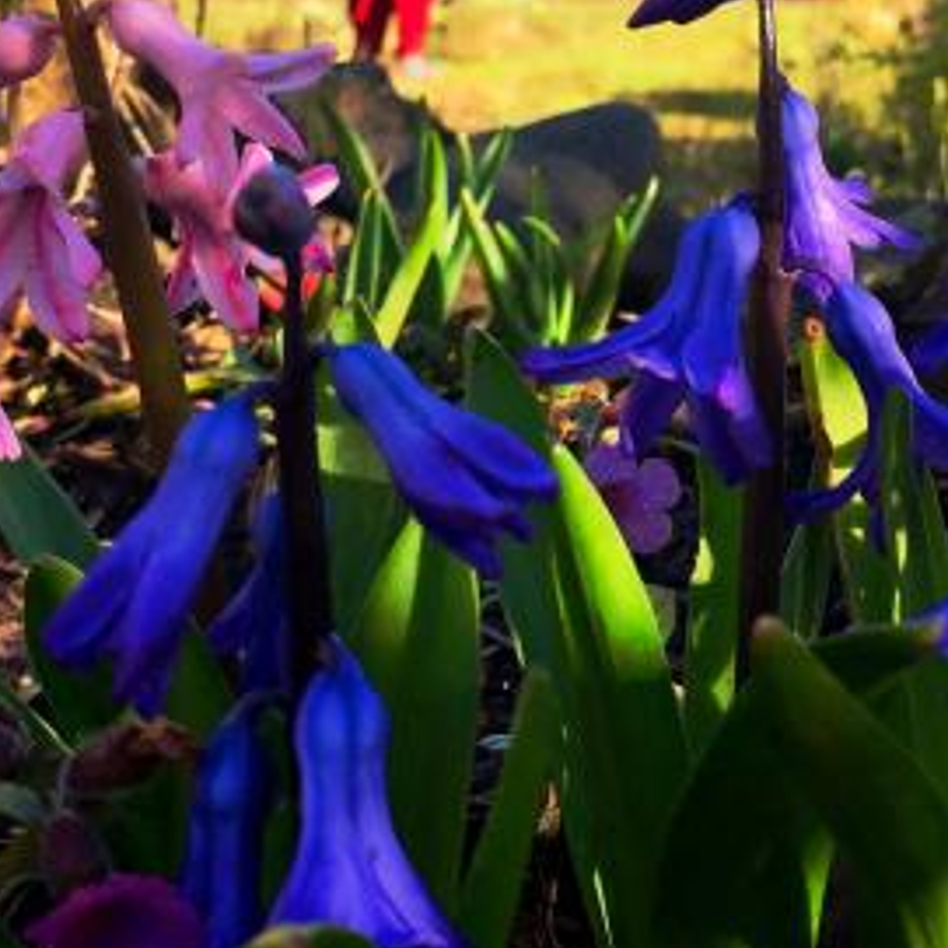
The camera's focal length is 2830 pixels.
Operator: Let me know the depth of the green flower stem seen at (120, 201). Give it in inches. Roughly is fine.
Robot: The green flower stem seen at (120, 201) sits about 22 in away.
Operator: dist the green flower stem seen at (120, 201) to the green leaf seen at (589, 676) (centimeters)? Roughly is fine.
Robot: I'd say 14 cm.
